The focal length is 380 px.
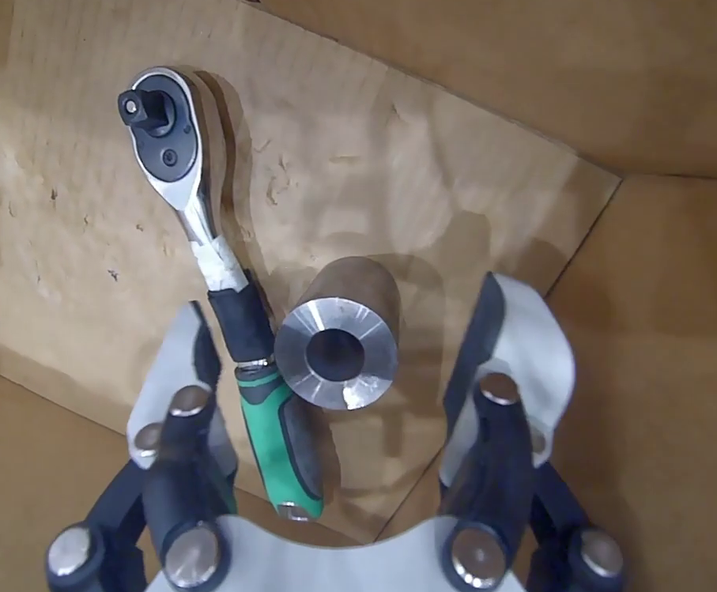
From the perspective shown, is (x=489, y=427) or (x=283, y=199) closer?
(x=489, y=427)

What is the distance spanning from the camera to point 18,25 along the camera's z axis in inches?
5.32

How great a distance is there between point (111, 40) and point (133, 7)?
16mm

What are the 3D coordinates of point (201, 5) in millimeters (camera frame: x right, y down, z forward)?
(-57, -105, 128)

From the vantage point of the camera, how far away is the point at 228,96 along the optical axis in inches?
5.45

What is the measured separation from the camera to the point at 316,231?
0.154 meters

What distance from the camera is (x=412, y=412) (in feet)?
0.595

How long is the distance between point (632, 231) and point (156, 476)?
152 mm

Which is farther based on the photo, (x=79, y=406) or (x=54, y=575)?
(x=79, y=406)

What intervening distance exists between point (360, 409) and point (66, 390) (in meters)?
0.157

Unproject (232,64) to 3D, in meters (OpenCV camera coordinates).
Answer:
(-0.048, -0.085, 0.134)

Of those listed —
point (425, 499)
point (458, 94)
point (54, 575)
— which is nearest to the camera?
point (54, 575)

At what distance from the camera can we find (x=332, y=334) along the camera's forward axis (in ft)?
0.386

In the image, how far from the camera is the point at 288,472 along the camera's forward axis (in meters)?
0.170

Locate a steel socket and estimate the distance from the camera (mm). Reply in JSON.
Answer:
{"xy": [336, 352], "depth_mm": 119}

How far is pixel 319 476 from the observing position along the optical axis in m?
0.182

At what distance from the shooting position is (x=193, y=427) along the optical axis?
0.080 metres

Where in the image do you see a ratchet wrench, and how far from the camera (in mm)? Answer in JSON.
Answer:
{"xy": [207, 258], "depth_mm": 142}
